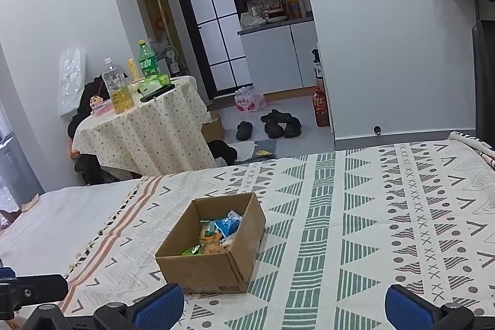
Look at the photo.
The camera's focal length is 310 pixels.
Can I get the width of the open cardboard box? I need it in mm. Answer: About 193 millimeters.
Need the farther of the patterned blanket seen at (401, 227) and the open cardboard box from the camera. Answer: The patterned blanket.
